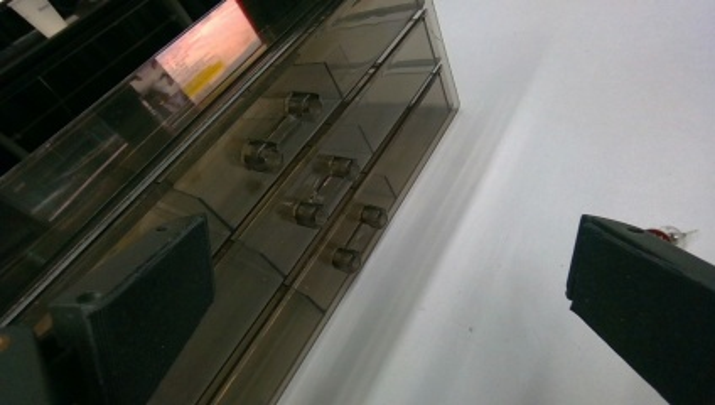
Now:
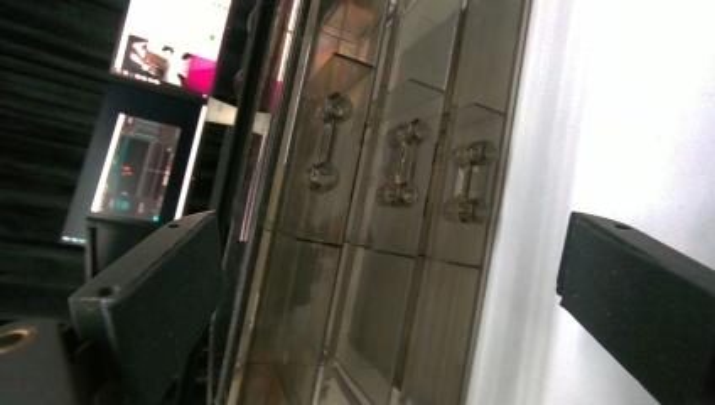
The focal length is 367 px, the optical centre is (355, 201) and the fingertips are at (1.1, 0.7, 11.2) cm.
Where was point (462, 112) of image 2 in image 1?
[373, 178]
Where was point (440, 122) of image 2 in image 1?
[358, 176]
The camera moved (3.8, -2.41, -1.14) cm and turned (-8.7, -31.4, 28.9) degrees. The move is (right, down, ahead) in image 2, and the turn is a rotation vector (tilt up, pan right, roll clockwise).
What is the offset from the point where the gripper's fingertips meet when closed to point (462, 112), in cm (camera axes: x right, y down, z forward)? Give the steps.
Match in image 1: (373, 178)
Lens distortion: small
Corrected for the turn = (373, 178) rotated by (8.7, 31.4, -28.9) degrees = (563, 47)
Parallax in x = 563 - 462 = 101 px
Pixels from centre = 563 - 355 = 208 px
Depth = (focal length · move right - pixels from centre · move ahead) / parallax = (367 · 3.8 - 208 · (-1.14)) / 101 = (1394.6 - (-237.12)) / 101 = 1631.72 / 101 = 16.2 cm
Right of the camera = (x - centre x) · depth / focal length = (462 - 355) · 16.2 / 367 = 4.7 cm
Down from the camera = (y - centre y) · depth / focal length = (112 - 201) · 16.2 / 367 = -3.9 cm
From the fingertips = (right, down, depth) - fingertips = (4.7, -3.9, 16.2) - (1.1, 0.7, 11.2) = (3.6, -4.6, 5.0) cm
Is that point where the fingertips would close? no
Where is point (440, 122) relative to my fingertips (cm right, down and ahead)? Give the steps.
Match in image 1: (358, 176)
Lens distortion: small
Corrected for the turn = (358, 176) rotated by (8.7, 31.4, -28.9) degrees = (544, 56)
Parallax in x = 544 - 440 = 104 px
Pixels from centre = 544 - 355 = 189 px
Depth = (focal length · move right - pixels from centre · move ahead) / parallax = (367 · 3.8 - 189 · (-1.14)) / 104 = (1394.6 - (-215.46)) / 104 = 1610.06 / 104 = 15.5 cm
Right of the camera = (x - centre x) · depth / focal length = (440 - 355) · 15.5 / 367 = 3.6 cm
Down from the camera = (y - centre y) · depth / focal length = (122 - 201) · 15.5 / 367 = -3.3 cm
From the fingertips = (right, down, depth) - fingertips = (3.6, -3.3, 15.5) - (1.1, 0.7, 11.2) = (2.5, -4.0, 4.3) cm
Is that point where the fingertips would close? no
